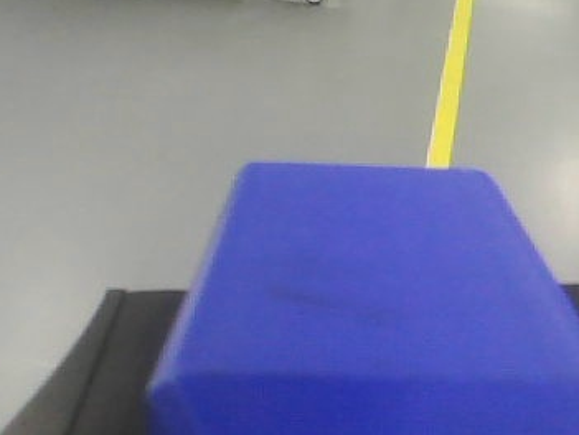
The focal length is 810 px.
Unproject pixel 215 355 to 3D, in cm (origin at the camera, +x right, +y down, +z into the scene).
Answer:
(-0.6, 1.2, 7.5)

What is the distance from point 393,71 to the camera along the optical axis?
2.07 meters

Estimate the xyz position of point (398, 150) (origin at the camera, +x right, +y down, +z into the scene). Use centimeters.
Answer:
(24.3, -14.8, 181.7)

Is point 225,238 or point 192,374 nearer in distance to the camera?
point 192,374

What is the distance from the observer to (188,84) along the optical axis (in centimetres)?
202.8

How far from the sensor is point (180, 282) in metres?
1.52

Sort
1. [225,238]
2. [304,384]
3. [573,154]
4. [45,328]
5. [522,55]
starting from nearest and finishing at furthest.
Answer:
[304,384] → [225,238] → [45,328] → [573,154] → [522,55]

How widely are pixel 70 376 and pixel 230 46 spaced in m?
2.13

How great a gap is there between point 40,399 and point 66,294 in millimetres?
1471

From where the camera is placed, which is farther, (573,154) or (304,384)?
(573,154)

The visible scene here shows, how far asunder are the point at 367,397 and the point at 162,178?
5.594 feet

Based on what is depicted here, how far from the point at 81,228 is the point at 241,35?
81.4 cm

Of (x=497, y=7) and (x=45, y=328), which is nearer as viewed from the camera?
(x=45, y=328)

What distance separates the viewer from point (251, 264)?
89 mm

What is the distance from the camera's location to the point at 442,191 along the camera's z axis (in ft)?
0.34

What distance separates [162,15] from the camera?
230.6cm

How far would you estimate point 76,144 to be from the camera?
1.84m

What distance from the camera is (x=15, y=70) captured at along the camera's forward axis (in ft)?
6.84

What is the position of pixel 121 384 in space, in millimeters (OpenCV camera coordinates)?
(-17, 17, 91)

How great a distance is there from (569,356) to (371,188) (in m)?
0.04

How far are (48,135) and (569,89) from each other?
1252mm

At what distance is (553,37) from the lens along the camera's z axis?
2.21 metres

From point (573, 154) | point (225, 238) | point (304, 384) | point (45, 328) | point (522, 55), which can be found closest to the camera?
point (304, 384)
